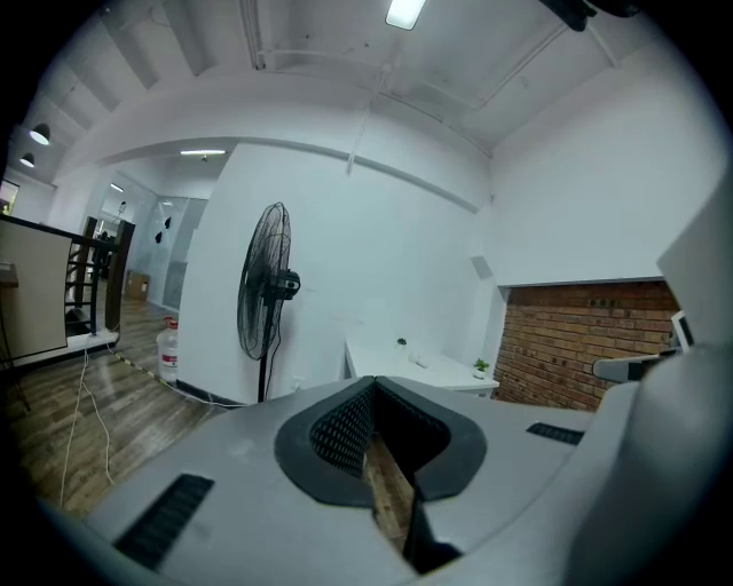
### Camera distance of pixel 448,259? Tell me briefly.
Estimated at 1329 mm.

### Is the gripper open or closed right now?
The gripper looks mostly closed, with its fingertips meeting at the far end and a gap between them nearer the camera.

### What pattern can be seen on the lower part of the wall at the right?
Rows of reddish-brown bricks

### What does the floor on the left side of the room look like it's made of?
The floor seems to be made of wooden planks.

